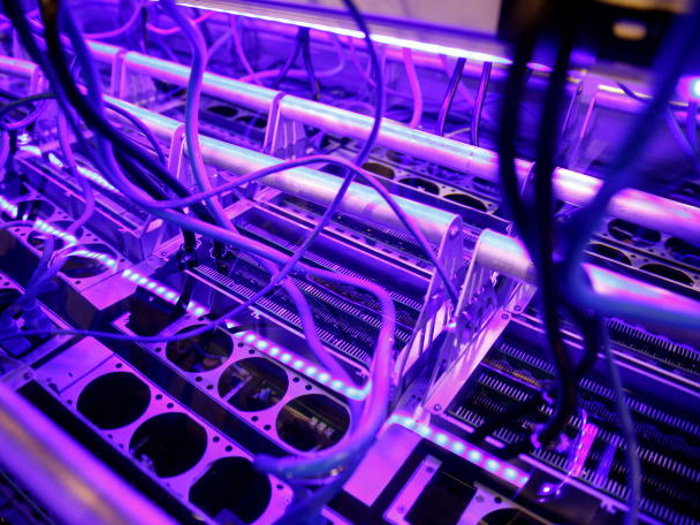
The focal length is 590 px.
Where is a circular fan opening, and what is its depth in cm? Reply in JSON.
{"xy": [231, 493], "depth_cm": 53.1}
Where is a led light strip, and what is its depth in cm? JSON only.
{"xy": [255, 341], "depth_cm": 64.2}
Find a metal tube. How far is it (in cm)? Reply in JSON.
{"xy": [306, 181], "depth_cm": 67.0}
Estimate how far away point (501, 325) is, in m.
0.657
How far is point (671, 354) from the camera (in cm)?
64.8
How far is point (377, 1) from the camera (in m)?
0.400
